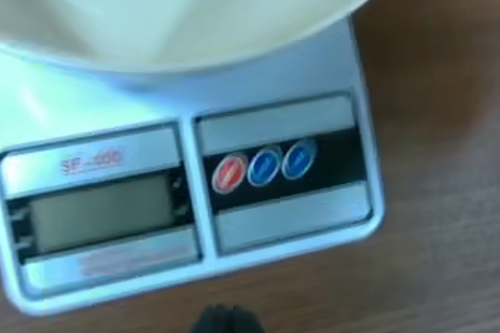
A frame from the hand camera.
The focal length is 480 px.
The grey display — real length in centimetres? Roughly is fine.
~5 centimeters.
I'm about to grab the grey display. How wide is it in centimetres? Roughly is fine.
~2 centimeters.
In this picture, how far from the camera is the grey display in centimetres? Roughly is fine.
~18 centimeters.
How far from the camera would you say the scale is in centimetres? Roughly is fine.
~18 centimeters.
